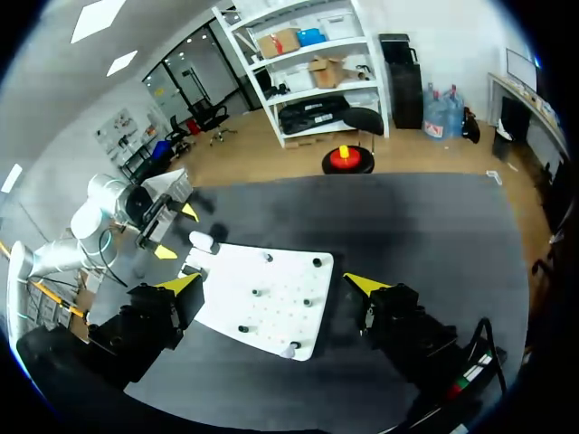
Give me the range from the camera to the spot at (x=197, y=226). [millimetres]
Approximately 455 mm.
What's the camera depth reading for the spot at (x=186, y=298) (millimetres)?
Roughly 81 mm.
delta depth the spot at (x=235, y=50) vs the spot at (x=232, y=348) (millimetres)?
Just about 1090 mm.
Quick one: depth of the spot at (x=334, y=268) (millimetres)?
It's 264 mm away.
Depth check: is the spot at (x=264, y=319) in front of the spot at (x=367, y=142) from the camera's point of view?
Yes.
